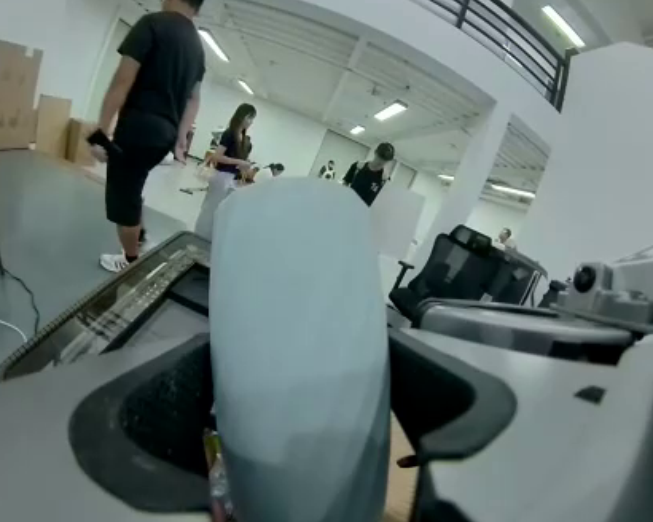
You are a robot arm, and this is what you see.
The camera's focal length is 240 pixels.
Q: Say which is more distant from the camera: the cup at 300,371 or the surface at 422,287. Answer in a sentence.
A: It would be the surface at 422,287.
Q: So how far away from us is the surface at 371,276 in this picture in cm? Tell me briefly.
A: 10.8 centimeters or so.
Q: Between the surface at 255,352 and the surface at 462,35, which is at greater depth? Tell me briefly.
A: Farther: the surface at 462,35
